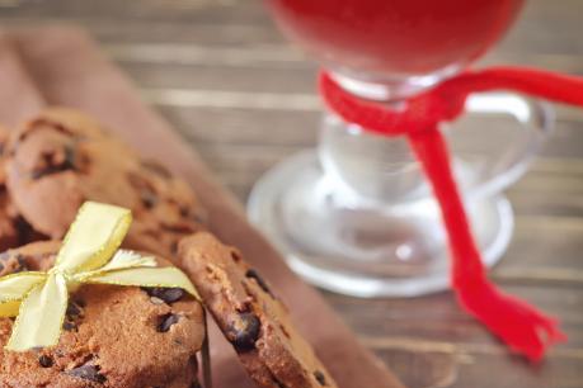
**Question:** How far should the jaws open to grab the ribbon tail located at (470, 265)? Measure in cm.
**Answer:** 1.0 cm

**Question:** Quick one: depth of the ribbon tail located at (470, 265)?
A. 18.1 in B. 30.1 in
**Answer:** A

